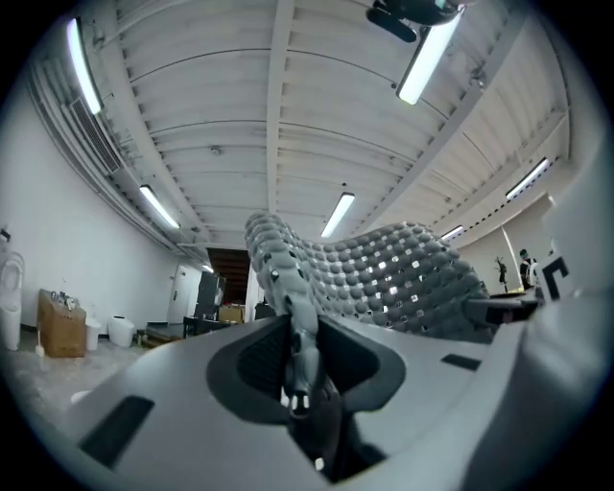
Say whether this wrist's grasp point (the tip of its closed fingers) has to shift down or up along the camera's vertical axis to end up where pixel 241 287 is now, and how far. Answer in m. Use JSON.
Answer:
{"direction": "down", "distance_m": 1.345}

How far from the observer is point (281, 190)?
2.184 m

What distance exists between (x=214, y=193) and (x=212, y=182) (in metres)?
0.253

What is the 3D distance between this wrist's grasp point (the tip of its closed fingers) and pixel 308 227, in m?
3.134

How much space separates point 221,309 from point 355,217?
11.600 feet

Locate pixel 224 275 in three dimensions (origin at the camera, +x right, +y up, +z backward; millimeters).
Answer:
(-2519, -954, -4173)

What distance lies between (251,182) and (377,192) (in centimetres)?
200.7

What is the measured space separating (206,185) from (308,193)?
1.659 meters

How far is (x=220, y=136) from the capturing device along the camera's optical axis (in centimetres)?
131.3

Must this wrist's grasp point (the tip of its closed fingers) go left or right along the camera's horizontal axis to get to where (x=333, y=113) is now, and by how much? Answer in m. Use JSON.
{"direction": "right", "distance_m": 0.280}

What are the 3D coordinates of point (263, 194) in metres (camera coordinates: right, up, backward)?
(-0.688, 0.844, -2.261)

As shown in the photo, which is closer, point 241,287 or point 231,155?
point 231,155

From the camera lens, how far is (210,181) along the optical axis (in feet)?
6.280

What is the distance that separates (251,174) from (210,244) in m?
2.438

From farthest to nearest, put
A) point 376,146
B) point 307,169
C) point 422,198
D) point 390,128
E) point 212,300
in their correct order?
point 212,300 > point 422,198 > point 307,169 > point 376,146 > point 390,128

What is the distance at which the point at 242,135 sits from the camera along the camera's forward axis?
1.349 metres

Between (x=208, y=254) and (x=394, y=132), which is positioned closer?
(x=394, y=132)

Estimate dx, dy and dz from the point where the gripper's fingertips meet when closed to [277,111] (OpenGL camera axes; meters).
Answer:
(-0.266, 1.312, -0.954)

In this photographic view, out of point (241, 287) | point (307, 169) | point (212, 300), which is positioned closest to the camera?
point (307, 169)

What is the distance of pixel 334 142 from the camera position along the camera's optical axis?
57.93 inches

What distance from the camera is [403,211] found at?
2.596 meters

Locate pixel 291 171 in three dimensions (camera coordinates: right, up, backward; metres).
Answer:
(-0.193, 1.021, -1.857)

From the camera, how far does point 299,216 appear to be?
110.41 inches

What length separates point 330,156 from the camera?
5.419 feet

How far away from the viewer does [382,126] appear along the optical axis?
48.27 inches

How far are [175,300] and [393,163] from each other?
6.474 metres

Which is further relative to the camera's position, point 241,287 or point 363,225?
point 241,287
